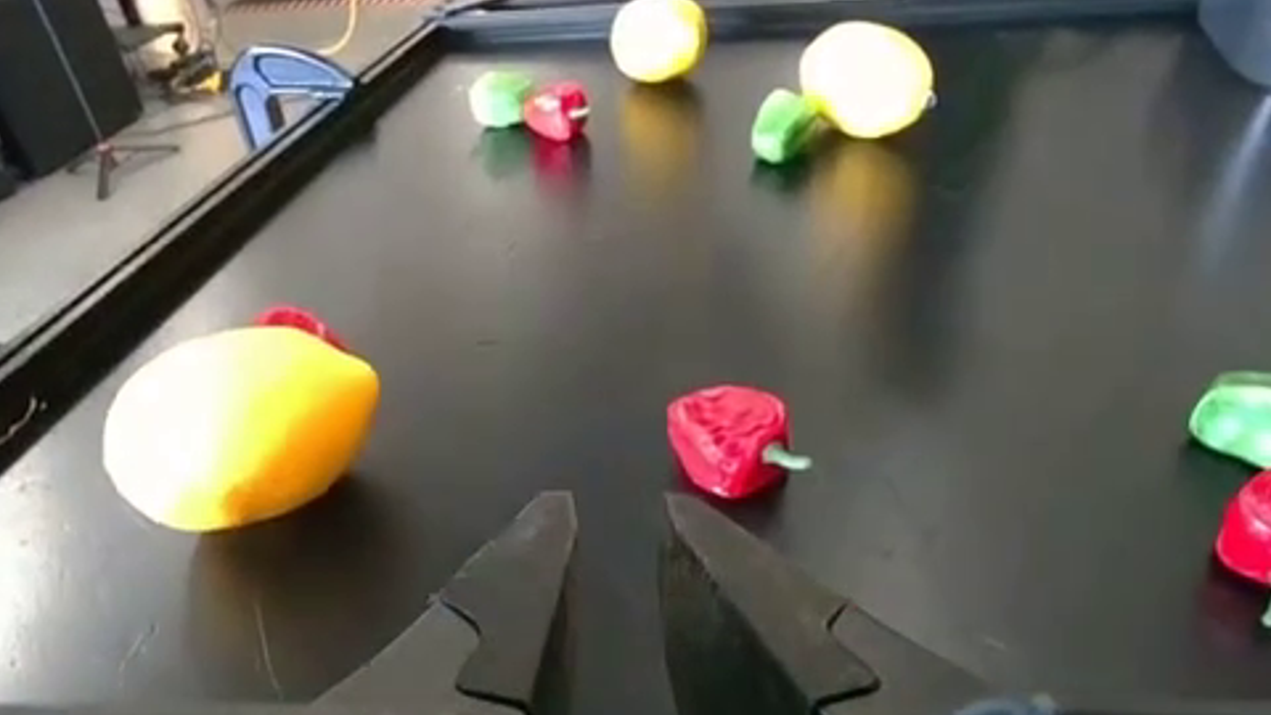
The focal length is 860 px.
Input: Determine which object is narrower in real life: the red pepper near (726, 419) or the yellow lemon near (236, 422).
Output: red pepper
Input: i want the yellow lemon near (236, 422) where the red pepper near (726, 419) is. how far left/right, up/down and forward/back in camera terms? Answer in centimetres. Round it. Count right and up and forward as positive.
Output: (+14, +0, +1)
